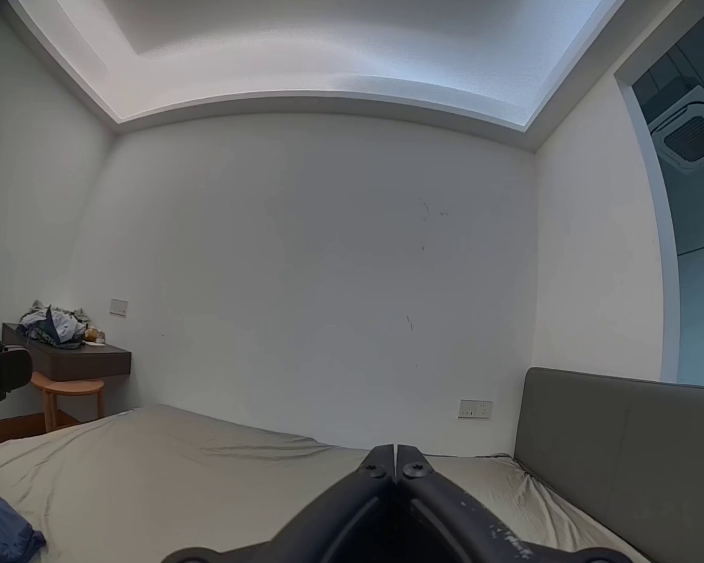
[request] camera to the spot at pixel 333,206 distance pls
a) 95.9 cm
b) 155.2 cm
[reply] b
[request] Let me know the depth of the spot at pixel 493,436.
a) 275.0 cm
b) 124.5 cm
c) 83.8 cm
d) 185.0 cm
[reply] b
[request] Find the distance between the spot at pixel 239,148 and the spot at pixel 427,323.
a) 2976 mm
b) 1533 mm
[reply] b
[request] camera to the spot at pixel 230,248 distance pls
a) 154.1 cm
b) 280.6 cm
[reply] a
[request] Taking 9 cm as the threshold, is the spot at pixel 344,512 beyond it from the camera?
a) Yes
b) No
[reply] b
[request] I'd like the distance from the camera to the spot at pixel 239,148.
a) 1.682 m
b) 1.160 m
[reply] a
